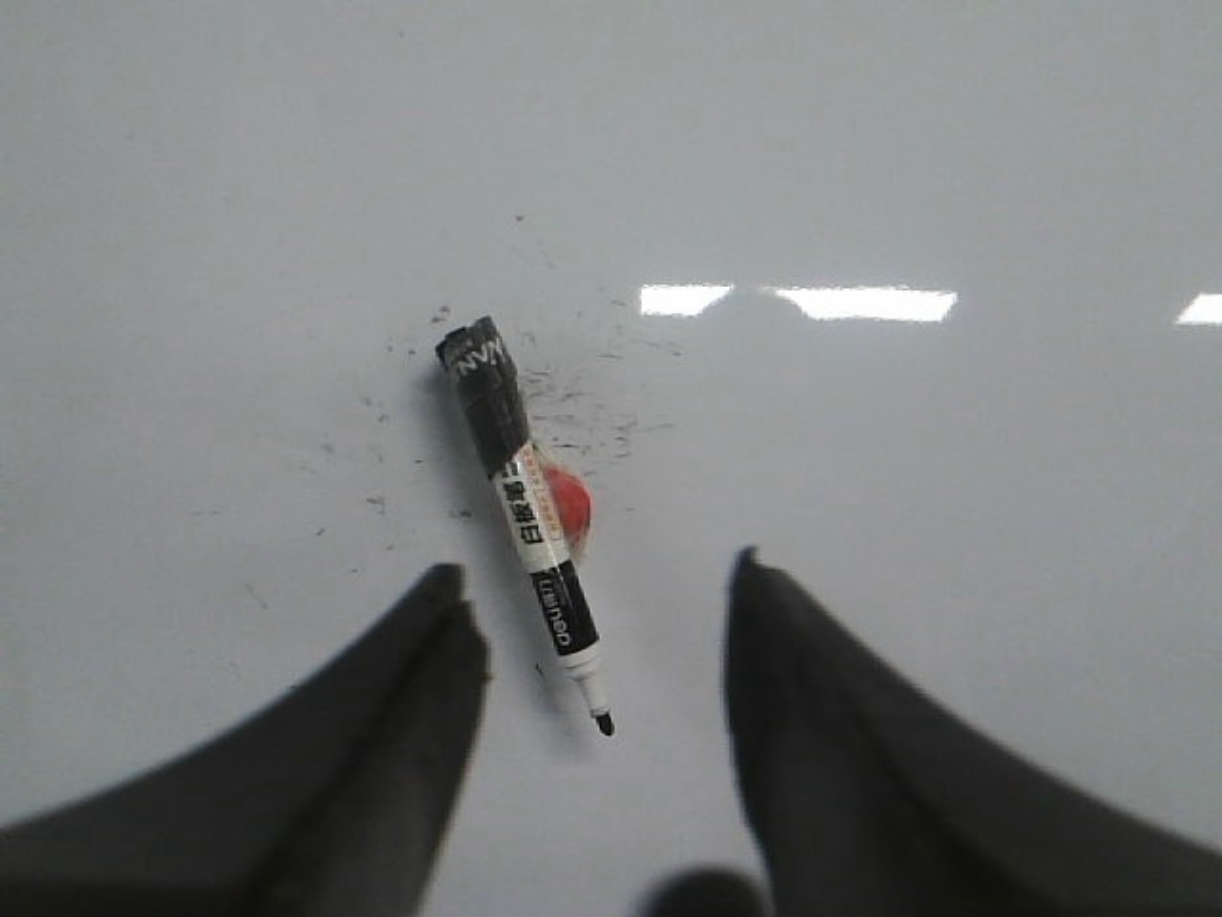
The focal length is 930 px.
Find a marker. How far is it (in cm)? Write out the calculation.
Pixel: (472, 354)
Edges: (463, 329), (599, 668)
Size in the image = √((599 - 463)² + (668 - 329)²) = 365 px
Real size ≈ 11.5 cm
Depth = focal length · real size / size in the image = 930 · 11.5 / 365 = 29.3 cm
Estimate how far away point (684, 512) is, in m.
0.322
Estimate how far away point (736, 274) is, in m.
0.316
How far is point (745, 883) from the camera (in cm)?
33.6
